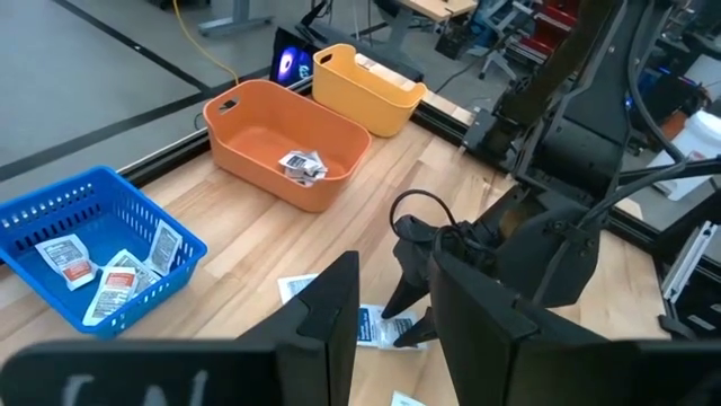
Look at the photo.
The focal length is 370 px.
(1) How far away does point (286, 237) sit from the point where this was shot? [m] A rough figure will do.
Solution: The depth of point (286, 237) is 0.45 metres.
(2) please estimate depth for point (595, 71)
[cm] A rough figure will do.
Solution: Looking through the camera, point (595, 71) is about 31 centimetres away.
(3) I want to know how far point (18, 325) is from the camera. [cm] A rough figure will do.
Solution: The distance between the lens and point (18, 325) is 30 centimetres.
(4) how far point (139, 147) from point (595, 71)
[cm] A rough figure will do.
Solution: The direct distance between point (139, 147) and point (595, 71) works out to 176 centimetres.
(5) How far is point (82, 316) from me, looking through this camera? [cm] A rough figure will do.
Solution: The distance between the lens and point (82, 316) is 32 centimetres.
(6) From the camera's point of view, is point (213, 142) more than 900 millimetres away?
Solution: No.
